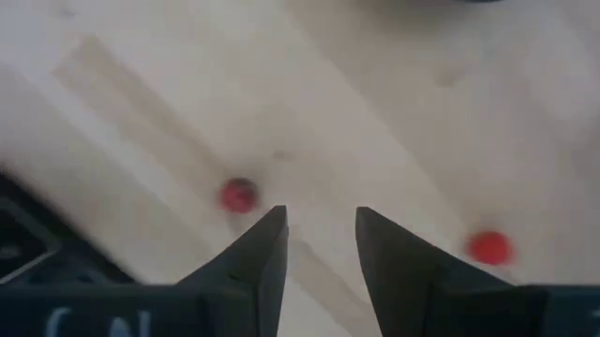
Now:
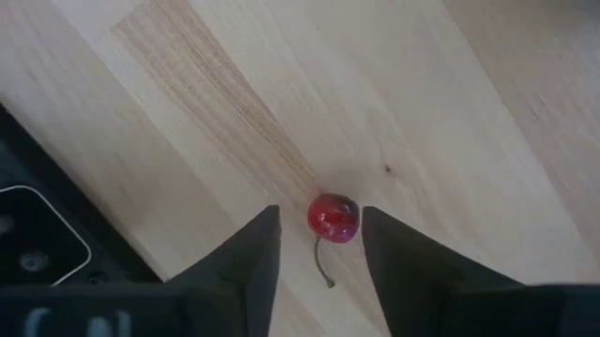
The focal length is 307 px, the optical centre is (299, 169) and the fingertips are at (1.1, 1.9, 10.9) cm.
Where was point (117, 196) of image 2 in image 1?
[72, 202]
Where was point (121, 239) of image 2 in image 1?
[81, 237]
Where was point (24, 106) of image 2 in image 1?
out of view
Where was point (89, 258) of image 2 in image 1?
[53, 252]
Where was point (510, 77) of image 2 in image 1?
[364, 79]
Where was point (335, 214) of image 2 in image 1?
[242, 192]
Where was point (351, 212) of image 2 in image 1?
[252, 189]
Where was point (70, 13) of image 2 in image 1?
[17, 64]
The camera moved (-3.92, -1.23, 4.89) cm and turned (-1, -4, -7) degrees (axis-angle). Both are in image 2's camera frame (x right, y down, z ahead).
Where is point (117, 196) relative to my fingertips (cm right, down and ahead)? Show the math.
Match in image 1: (72, 202)
Lens distortion: small
Corrected for the turn = (72, 202) rotated by (1, 4, 7) degrees = (102, 170)
Shift in y = 170 - 196 = -26 px
Pixels from centre = 170 - 169 = 1 px
Depth = (focal length * move down - pixels from centre * move ahead) / shift = (307 * (-1.23) - 1 * 4.89) / (-26) = (-377.61 - 4.89) / (-26) = -382.5 / (-26) = 14.7 cm
Right of the camera = (x - centre x) * depth / focal length = (117 - 299) * 14.7 / 307 = -8.7 cm
Down from the camera = (y - centre y) * depth / focal length = (196 - 169) * 14.7 / 307 = 1.3 cm
Offset = (right, down, depth) - fingertips = (-8.7, 1.3, 14.7) - (1.1, 1.9, 10.9) = (-9.8, -0.6, 3.8) cm
Would closing now pinch that exact spot? no
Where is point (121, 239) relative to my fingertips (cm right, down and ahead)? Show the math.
Match in image 1: (81, 237)
Lens distortion: small
Corrected for the turn = (81, 237) rotated by (1, 4, 7) degrees = (106, 204)
Shift in y = 204 - 239 = -35 px
Pixels from centre = 204 - 169 = 35 px
Depth = (focal length * move down - pixels from centre * move ahead) / shift = (307 * (-1.23) - 35 * 4.89) / (-35) = (-377.61 - 171.15) / (-35) = -548.76 / (-35) = 15.7 cm
Right of the camera = (x - centre x) * depth / focal length = (121 - 299) * 15.7 / 307 = -9.1 cm
Down from the camera = (y - centre y) * depth / focal length = (239 - 169) * 15.7 / 307 = 3.6 cm
Offset = (right, down, depth) - fingertips = (-9.1, 3.6, 15.7) - (1.1, 1.9, 10.9) = (-10.2, 1.7, 4.8) cm
Would closing now pinch that exact spot? no
